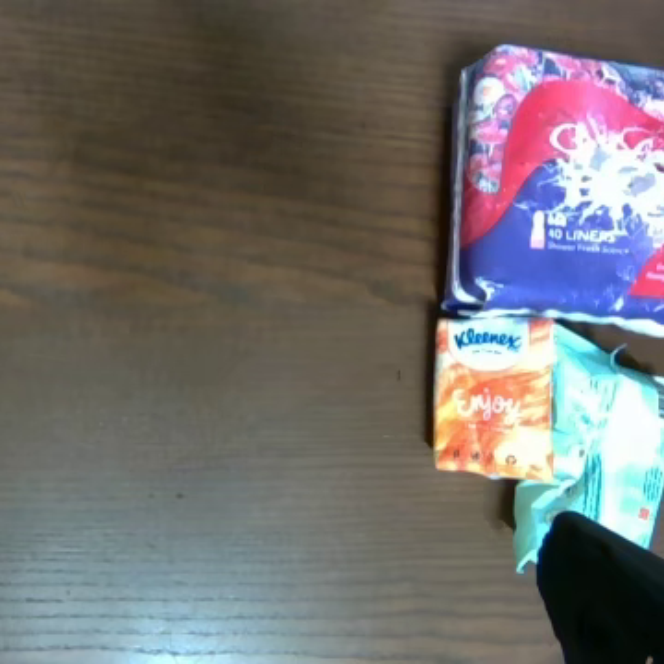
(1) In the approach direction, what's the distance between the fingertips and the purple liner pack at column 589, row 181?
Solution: 19.7 centimeters
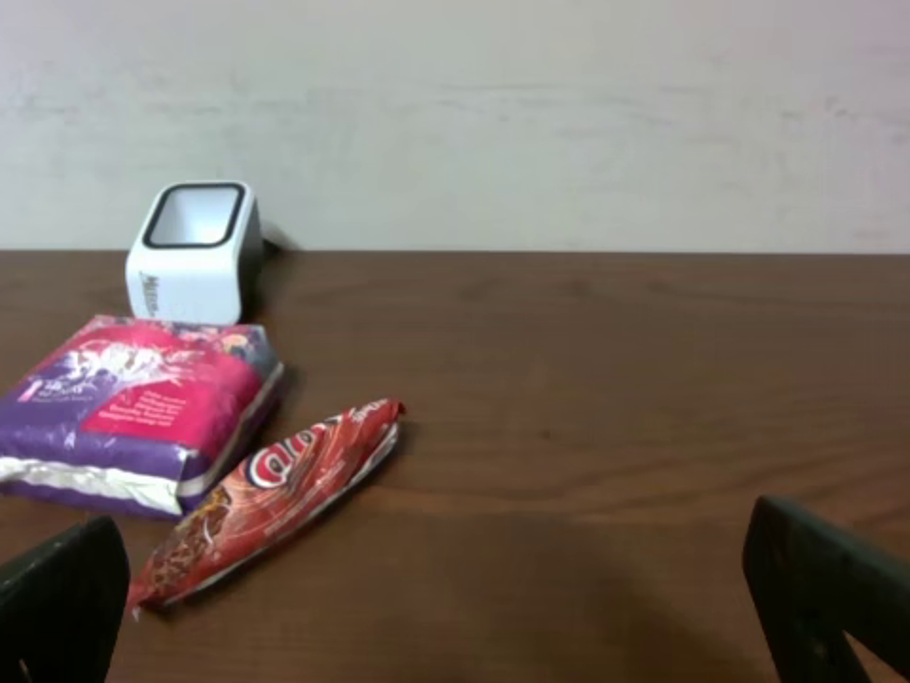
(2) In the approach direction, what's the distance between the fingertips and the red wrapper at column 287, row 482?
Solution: 16.9 centimeters
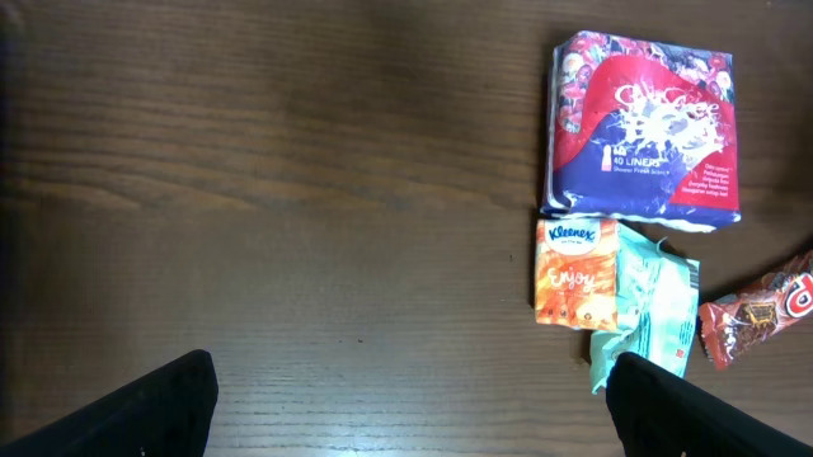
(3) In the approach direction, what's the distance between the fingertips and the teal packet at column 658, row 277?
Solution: 17.2 centimeters
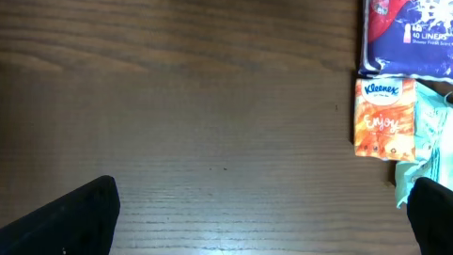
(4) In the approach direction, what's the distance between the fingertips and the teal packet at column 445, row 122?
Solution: 17.1 centimeters
